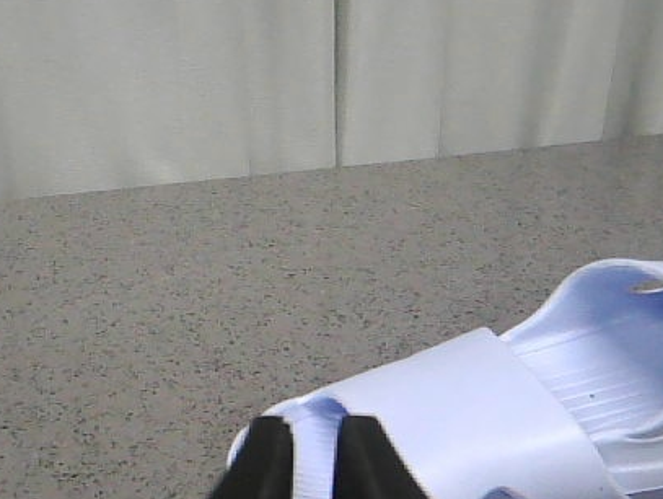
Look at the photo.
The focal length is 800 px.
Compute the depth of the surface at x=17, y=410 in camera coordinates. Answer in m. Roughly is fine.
Approximately 0.37 m.

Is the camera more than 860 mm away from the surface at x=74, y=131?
No.

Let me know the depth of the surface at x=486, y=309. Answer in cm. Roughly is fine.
Approximately 47 cm.

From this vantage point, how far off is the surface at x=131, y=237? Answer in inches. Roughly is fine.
Approximately 21 in.

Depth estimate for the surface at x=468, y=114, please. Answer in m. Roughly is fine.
Approximately 0.68 m.

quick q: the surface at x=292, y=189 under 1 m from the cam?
Yes.

